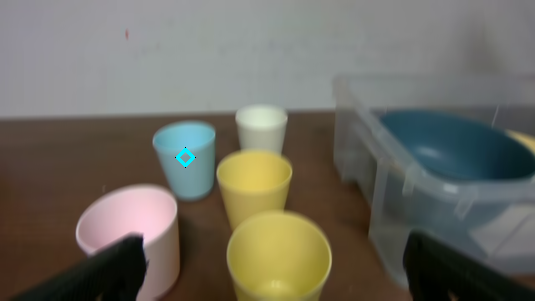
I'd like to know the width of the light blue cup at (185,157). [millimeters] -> 66mm.
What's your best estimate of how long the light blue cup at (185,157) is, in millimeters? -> 100mm.
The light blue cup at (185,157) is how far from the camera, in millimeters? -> 312mm.
